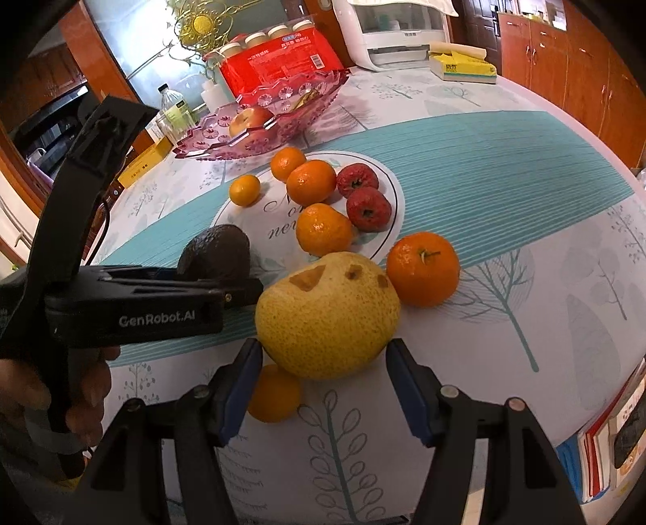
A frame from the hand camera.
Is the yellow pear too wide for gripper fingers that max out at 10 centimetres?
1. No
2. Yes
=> 1
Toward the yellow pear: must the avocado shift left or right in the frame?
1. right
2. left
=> 1
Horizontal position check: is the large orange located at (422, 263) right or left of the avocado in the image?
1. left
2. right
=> 2
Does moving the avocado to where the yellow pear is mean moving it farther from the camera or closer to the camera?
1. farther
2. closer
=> 2
